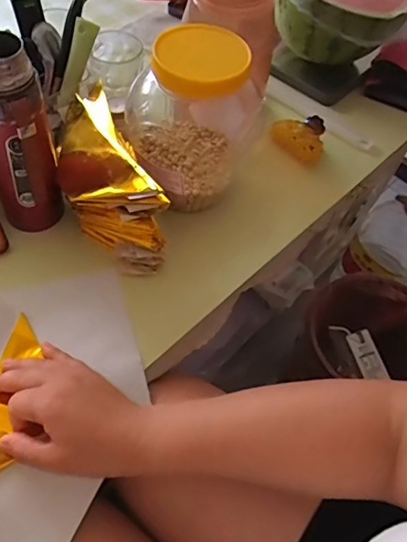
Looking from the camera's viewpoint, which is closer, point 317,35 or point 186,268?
point 186,268

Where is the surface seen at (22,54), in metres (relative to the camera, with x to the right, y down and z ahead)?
(-0.156, -0.188, 0.404)

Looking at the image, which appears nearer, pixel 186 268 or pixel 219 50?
pixel 219 50

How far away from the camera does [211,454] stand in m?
0.385

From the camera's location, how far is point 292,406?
1.260 feet

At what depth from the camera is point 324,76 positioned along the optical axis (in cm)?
80.1

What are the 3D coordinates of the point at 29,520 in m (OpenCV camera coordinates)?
(-0.138, 0.196, 0.389)

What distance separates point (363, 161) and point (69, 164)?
15.82 inches

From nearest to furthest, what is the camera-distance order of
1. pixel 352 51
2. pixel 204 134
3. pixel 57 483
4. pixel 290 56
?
pixel 57 483 → pixel 204 134 → pixel 352 51 → pixel 290 56

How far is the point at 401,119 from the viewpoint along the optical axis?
0.741m

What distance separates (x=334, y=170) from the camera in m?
0.657

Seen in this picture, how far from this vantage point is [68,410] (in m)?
0.385

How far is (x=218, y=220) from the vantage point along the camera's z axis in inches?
22.82

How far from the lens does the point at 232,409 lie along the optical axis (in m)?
0.397

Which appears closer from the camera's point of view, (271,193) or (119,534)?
(119,534)

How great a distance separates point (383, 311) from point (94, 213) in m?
0.561

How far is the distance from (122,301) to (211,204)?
161mm

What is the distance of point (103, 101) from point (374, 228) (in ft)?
2.224

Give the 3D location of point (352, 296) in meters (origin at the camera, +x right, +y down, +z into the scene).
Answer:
(0.259, 0.044, 0.872)

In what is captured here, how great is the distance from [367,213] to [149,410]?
2.423 feet

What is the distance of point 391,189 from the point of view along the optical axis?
53.11 inches

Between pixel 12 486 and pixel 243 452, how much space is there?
0.186 meters

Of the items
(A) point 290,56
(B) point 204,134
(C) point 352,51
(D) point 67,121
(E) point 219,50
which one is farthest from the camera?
(A) point 290,56
